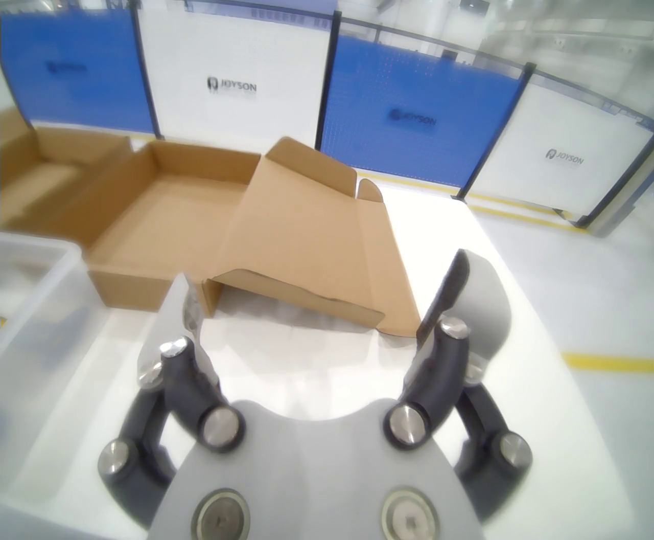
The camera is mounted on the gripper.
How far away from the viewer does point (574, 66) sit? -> 67.5 in
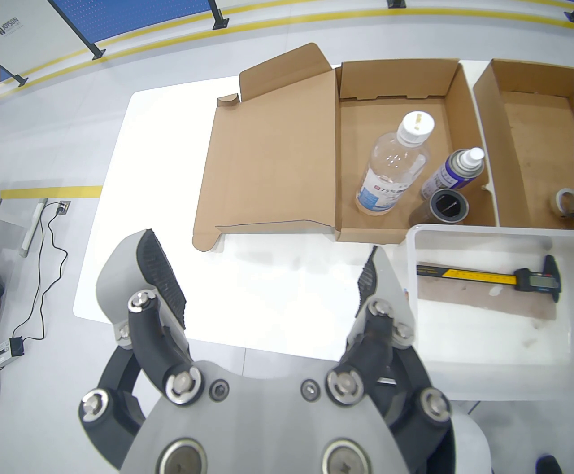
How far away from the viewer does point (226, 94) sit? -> 19.7 in
